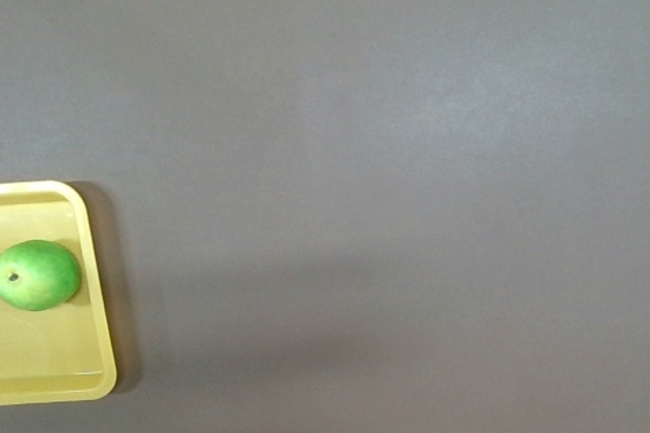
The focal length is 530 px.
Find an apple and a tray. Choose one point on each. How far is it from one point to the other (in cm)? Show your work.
Apple: pixel (34, 277), depth ≈ 57.7 cm
Tray: pixel (32, 374), depth ≈ 67.0 cm
Difference across the image ≈ 13.9 cm
Depth difference = 67.0 - 57.7 = 9.3 cm
Straight-line distance = √(difference across the image² + depth difference²) = √(13.9² + 9.3²) = 16.7 cm
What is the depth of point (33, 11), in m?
0.576
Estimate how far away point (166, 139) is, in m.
0.605
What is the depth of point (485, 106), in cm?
59.1
